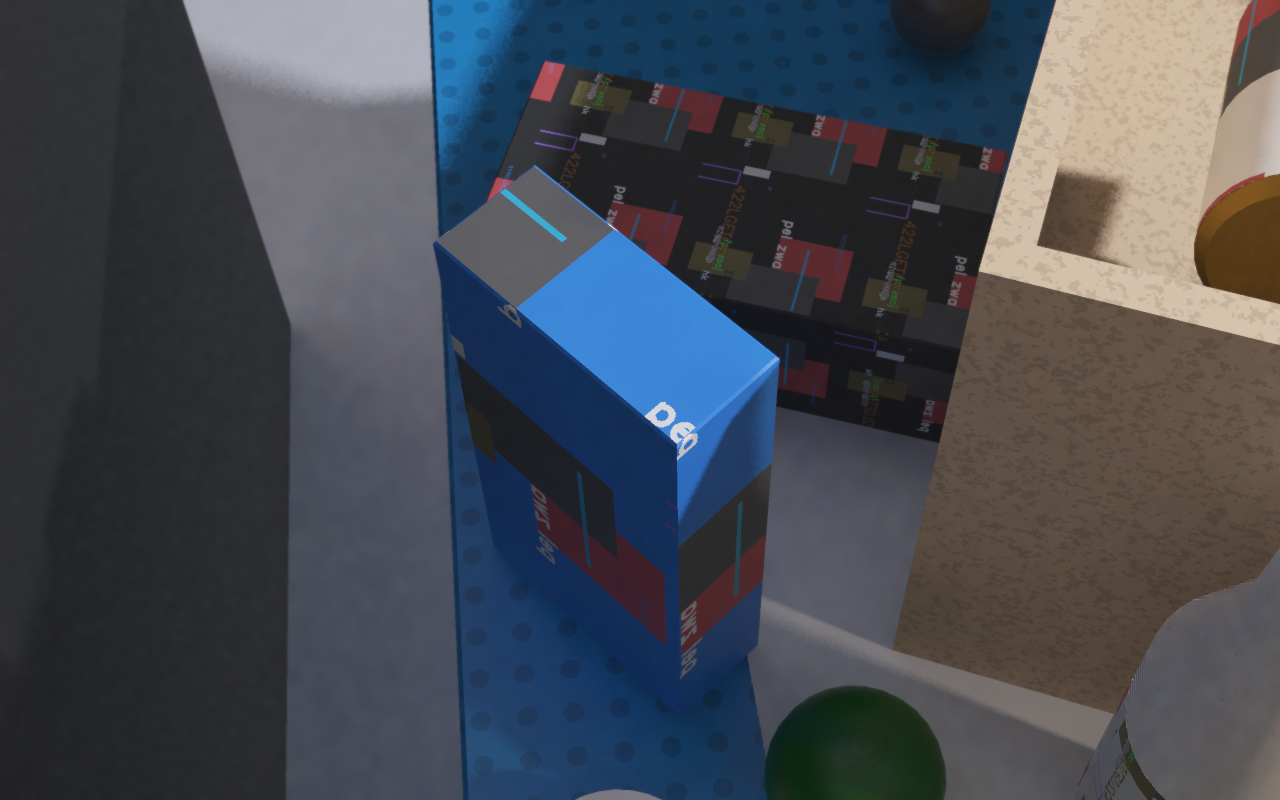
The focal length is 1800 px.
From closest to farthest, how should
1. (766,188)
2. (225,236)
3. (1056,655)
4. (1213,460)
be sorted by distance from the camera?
(1213,460)
(1056,655)
(766,188)
(225,236)

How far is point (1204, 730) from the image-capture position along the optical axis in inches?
17.36

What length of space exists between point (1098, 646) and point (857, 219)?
0.173 metres

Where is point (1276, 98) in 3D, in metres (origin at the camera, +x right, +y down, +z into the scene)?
(0.197, -0.093, 0.555)

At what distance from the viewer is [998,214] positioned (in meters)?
0.440

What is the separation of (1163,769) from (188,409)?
0.759 metres

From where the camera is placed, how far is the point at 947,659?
2.001 ft

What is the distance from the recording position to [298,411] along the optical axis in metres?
1.467

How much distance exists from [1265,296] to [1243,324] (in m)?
0.154

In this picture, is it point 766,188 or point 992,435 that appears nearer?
point 992,435

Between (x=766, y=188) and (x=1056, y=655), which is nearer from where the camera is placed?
(x=1056, y=655)

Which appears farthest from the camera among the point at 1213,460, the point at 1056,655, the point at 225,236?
the point at 225,236

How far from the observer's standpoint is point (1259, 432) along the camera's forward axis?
0.448 m

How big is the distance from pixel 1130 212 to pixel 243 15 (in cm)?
118.1

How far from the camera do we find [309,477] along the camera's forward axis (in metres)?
1.433

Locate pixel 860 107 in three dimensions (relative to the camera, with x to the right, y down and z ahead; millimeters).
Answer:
(92, -122, 750)

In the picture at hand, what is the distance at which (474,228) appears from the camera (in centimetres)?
49.2

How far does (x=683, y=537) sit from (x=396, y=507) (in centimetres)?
94.3

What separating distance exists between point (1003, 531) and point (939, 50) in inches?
11.21

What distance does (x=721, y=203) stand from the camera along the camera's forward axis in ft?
2.114

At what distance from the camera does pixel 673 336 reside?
18.55 inches

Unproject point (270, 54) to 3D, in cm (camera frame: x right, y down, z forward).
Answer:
(-34.5, -32.2, 167.7)
